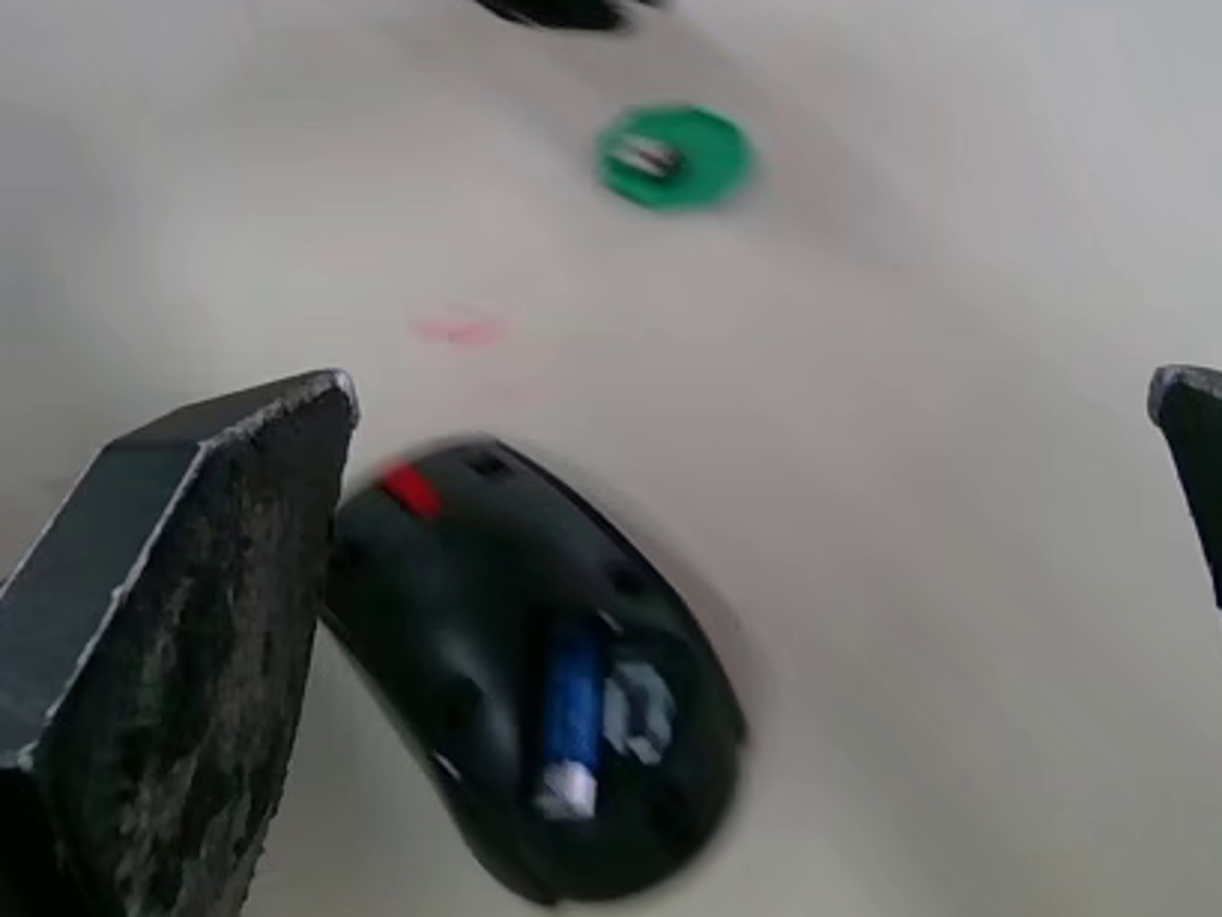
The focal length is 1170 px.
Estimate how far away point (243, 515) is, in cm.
7.6
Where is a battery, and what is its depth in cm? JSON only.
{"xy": [572, 724], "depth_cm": 21.2}
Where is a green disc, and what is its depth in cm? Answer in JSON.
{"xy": [670, 156], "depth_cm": 35.1}
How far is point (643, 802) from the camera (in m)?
0.210
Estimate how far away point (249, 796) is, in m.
0.075
